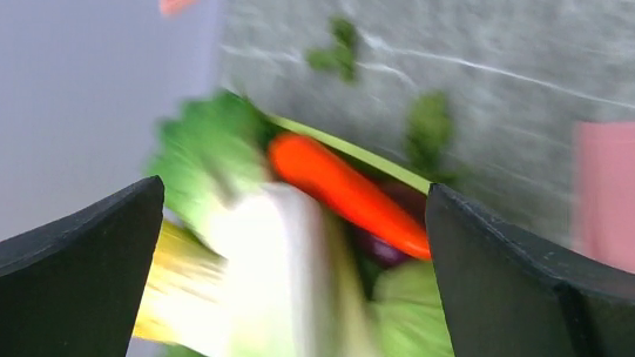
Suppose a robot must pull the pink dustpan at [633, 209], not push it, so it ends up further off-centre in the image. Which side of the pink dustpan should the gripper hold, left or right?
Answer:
Right
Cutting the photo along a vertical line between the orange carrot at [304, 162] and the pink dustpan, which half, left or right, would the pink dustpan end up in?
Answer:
Right
